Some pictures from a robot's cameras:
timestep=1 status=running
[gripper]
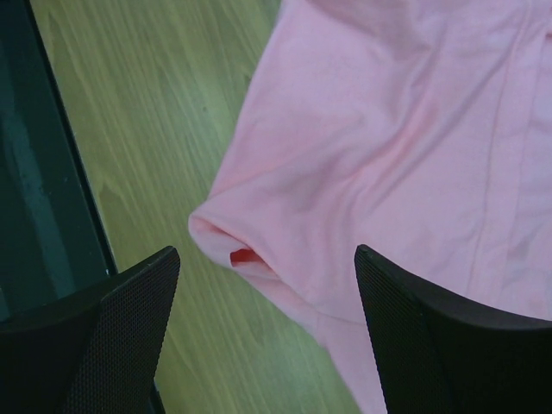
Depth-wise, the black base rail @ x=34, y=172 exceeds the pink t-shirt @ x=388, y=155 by 6.8 cm.
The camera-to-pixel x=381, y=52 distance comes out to 26.8 cm.
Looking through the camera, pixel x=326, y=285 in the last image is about 28.7 cm away.
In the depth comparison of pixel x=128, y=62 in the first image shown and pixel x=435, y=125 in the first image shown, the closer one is pixel x=435, y=125 in the first image shown.
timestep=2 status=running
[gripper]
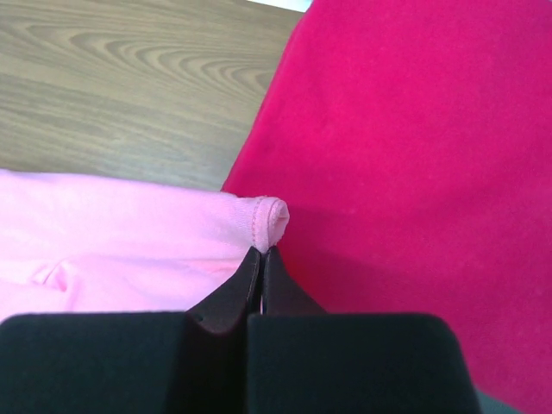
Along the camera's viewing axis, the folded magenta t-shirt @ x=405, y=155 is 17.9 cm out.
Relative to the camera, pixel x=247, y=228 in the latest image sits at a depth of 15.0 cm.
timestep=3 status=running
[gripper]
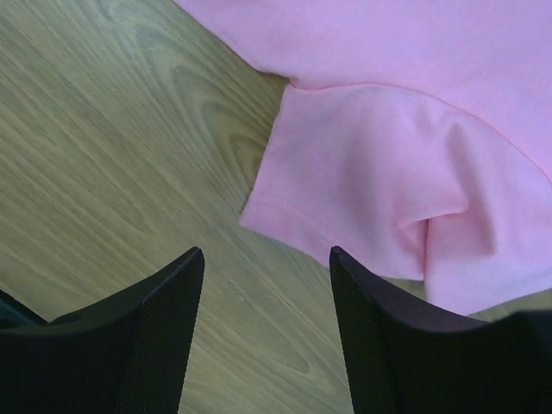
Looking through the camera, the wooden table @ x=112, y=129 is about 16.7 cm away.
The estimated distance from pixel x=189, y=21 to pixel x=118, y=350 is 13.2 cm.
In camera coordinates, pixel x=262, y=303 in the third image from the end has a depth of 29.8 cm.
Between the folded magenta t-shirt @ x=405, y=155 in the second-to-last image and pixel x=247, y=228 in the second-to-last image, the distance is 9.3 cm.
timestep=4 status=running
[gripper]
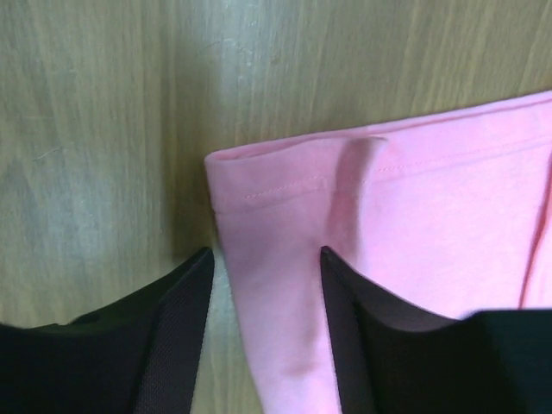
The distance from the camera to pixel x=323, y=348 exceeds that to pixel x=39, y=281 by 4.8 cm.
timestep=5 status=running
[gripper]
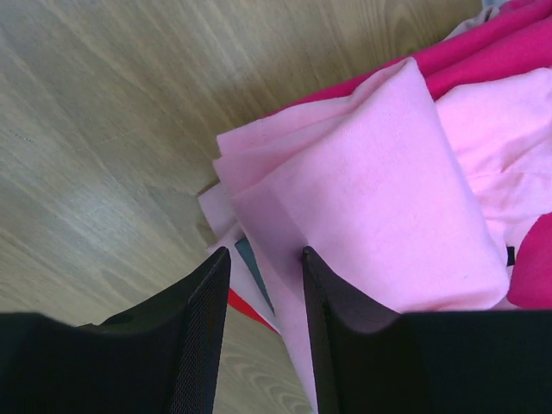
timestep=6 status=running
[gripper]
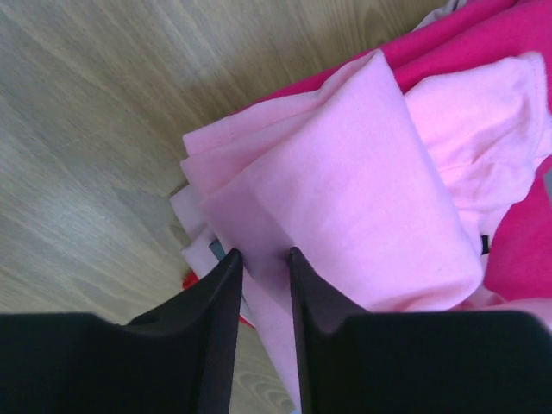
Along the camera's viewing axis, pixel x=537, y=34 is 17.1 cm out.
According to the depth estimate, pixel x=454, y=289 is 17.2 cm from the camera.
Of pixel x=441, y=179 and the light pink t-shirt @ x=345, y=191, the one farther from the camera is pixel x=441, y=179.
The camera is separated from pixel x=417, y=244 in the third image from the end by 18.0 cm.
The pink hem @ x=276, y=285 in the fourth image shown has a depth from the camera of 16.7 cm.
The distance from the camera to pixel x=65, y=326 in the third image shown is 6.6 cm.
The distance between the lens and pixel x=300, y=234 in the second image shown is 18.8 cm.
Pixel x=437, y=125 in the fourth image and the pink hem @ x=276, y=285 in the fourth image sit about 10.8 cm from each other.
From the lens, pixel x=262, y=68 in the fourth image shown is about 13.2 cm away.
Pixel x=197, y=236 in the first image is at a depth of 28.1 cm.
